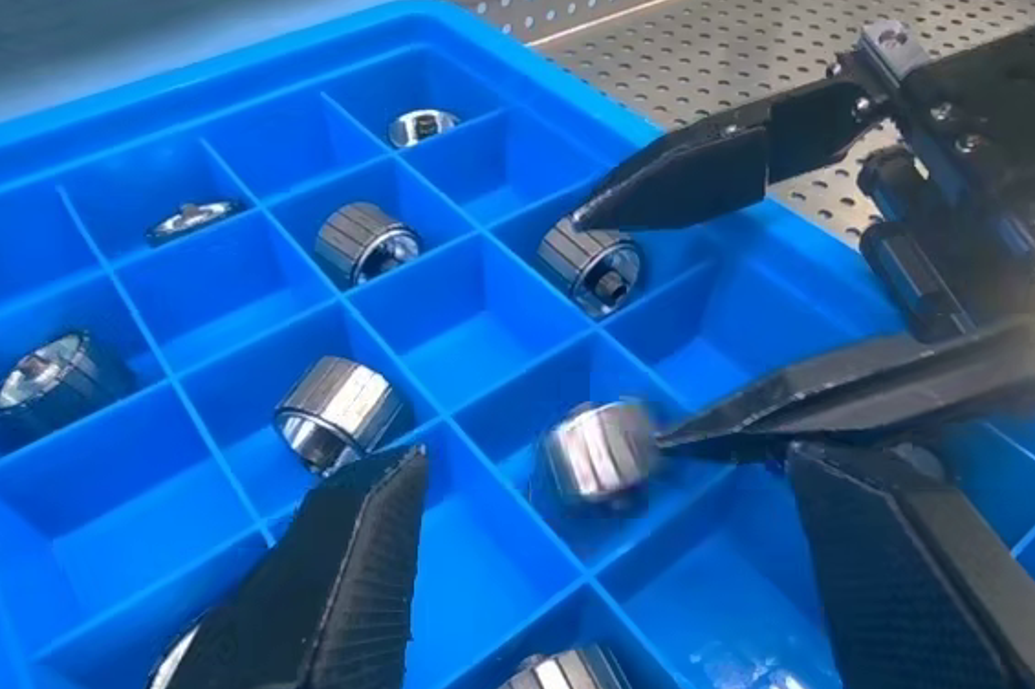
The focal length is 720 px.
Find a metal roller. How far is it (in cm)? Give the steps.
Pixel: (341, 411)
Edges: (293, 451), (383, 379)
Size in pixels = √((383 - 293)² + (451 - 379)²) = 115 px
Actual size ≈ 3.2 cm
Distance = focal length · actual size / size in pixels = 720 · 3.2 / 115 = 20.0 cm
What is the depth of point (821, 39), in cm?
42.9
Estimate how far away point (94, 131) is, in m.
0.235
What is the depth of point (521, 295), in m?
0.227
